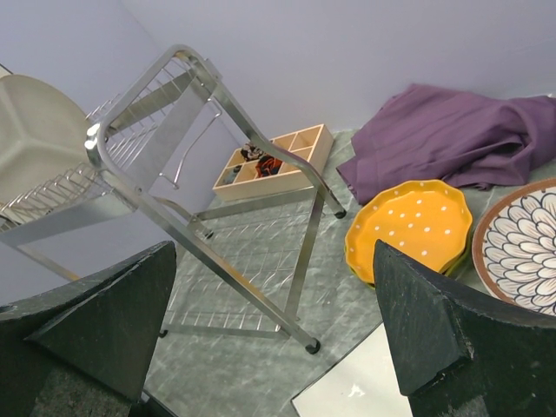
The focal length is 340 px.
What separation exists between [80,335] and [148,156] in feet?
0.953

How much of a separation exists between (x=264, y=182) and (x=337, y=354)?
1.454 feet

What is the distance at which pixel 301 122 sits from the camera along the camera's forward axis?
917mm

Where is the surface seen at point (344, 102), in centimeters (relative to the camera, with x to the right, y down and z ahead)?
(14.0, -24.6, 80.0)

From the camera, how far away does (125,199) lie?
0.327 m

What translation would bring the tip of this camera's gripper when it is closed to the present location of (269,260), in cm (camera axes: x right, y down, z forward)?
(-2.5, 9.0, 55.1)

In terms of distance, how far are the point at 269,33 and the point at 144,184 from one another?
0.561 m

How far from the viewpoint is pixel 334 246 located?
62.6 centimetres

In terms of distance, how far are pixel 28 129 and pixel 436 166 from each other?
2.133 feet

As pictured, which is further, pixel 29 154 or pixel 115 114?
pixel 29 154

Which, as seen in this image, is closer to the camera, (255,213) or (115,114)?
(115,114)

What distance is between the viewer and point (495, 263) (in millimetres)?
419

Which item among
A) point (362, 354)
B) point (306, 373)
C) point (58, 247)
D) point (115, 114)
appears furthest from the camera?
point (58, 247)

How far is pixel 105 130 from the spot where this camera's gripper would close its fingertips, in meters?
0.238

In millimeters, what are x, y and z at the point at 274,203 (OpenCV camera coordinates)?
(-23, -7, 723)

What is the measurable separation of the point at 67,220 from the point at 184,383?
38.8 centimetres

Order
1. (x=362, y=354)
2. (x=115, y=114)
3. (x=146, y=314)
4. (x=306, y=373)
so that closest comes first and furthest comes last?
(x=146, y=314) < (x=115, y=114) < (x=362, y=354) < (x=306, y=373)

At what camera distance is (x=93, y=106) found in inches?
31.85

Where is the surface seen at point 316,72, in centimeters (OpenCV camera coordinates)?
(7.2, -30.5, 77.2)

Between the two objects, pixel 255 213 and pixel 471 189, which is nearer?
pixel 471 189

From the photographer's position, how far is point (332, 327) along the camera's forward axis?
52.2 cm

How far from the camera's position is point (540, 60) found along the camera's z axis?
55.6 cm

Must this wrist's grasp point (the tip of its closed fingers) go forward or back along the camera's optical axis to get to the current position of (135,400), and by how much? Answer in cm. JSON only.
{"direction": "back", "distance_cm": 4.0}

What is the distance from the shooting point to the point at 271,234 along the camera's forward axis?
751 mm

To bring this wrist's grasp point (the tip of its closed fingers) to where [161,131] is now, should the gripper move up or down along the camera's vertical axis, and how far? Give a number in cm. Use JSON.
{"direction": "up", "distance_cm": 10.1}

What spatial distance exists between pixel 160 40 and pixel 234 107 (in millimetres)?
615

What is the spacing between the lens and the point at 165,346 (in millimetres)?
707
